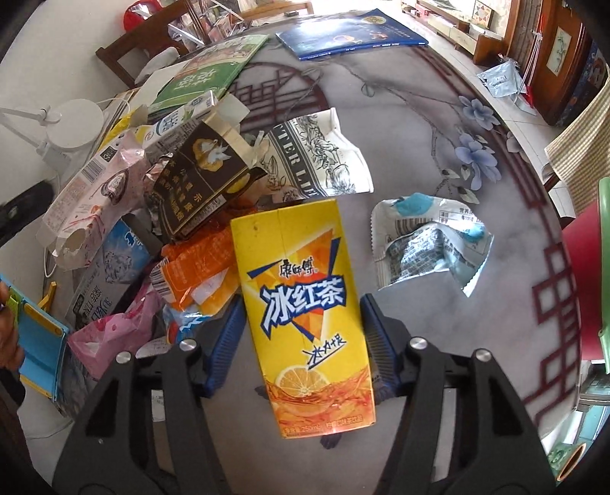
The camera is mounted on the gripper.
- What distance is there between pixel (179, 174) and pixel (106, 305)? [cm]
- 16.2 cm.
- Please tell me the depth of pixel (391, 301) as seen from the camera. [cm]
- 15.7 cm.
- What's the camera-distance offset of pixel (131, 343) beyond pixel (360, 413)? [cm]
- 4.5 cm.
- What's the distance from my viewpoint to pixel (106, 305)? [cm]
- 16.3 cm.
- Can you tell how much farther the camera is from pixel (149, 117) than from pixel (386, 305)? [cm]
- 16.5 cm.
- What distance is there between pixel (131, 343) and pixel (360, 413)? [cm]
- 17.8 cm.
